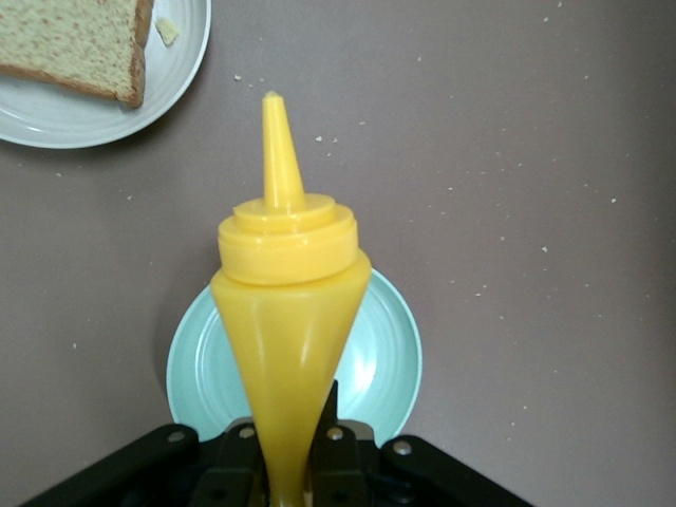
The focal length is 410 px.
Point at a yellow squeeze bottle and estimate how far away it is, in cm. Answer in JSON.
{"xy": [289, 285], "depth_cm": 10.5}
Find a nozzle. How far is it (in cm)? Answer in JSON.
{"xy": [285, 194], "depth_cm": 10.8}
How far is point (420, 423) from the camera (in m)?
0.376
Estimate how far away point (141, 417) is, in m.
0.322
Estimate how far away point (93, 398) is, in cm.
31.3
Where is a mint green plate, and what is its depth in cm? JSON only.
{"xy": [378, 372], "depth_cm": 35.4}
